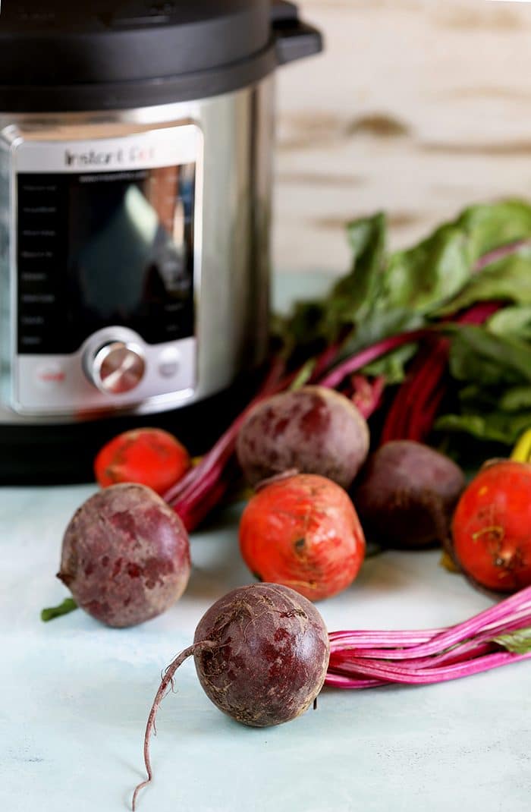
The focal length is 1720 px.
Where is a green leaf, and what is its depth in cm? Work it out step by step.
Position in the image: (362, 266)
Endpoints: (350, 319), (378, 212)
Span in the image = √((378 − 350)² + (319 − 212)²) = 111 px
Actual span ≈ 7.3 cm
Distance = focal length × actual span ÷ span in the image = 1720 × 7.3 ÷ 111 = 113.1 cm
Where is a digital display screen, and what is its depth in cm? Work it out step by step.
Position in the image: (105, 256)
Endpoints: (19, 316), (194, 194)
Span in the image = √((194 − 19)² + (316 − 194)²) = 213 px
Actual span ≈ 12.3 cm
Distance = focal length × actual span ÷ span in the image = 1720 × 12.3 ÷ 213 = 99.3 cm
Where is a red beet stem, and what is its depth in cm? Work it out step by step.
Position in the image: (370, 356)
Endpoints: (319, 383), (427, 328)
Span in the image = √((427 − 319)² + (383 − 328)²) = 121 px
Actual span ≈ 7.5 cm
Distance = focal length × actual span ÷ span in the image = 1720 × 7.5 ÷ 121 = 106.6 cm
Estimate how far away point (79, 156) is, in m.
0.958
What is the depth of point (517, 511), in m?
0.923
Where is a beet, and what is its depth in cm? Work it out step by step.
Position in the image: (126, 555)
Endpoints: (123, 625), (127, 484)
Span in the image = √((127 − 123)² + (625 − 484)²) = 141 px
Actual span ≈ 7.3 cm
Distance = focal length × actual span ÷ span in the image = 1720 × 7.3 ÷ 141 = 89.0 cm
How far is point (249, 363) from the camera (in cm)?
109.7
